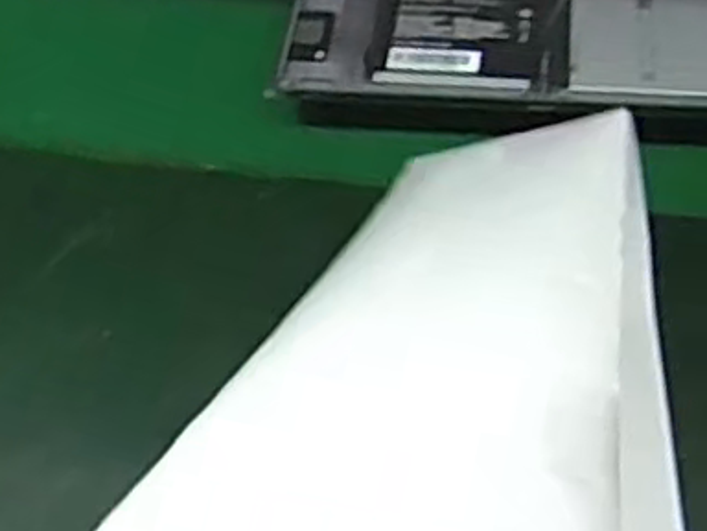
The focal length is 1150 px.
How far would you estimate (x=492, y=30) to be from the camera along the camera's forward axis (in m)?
0.562

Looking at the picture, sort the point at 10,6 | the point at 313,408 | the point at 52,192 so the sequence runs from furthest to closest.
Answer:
the point at 10,6, the point at 52,192, the point at 313,408

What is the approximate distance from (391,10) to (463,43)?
4.6 cm

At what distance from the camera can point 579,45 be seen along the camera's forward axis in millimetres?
551

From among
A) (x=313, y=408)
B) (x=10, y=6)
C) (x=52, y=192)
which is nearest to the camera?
(x=313, y=408)

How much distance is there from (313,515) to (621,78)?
0.369m

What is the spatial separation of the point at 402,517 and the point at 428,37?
0.374 metres

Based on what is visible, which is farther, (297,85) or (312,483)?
(297,85)

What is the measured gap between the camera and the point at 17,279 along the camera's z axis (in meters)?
0.508

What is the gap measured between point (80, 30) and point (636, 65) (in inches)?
13.24

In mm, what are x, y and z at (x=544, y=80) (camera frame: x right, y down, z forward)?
(89, -87, 537)

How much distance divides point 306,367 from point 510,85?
304 millimetres

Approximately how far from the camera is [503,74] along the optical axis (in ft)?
1.782

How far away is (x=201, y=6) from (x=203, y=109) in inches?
2.47

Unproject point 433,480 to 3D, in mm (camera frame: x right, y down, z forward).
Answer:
(17, 45, 239)

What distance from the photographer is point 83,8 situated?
0.686 meters

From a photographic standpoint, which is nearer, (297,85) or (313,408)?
(313,408)

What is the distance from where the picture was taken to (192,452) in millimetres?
223

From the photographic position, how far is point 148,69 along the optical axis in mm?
705

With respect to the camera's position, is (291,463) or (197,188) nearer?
(291,463)

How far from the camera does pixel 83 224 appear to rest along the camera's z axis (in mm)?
519

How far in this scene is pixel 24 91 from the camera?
2.279 feet

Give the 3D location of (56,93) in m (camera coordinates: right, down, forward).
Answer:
(-0.180, -0.104, 0.698)
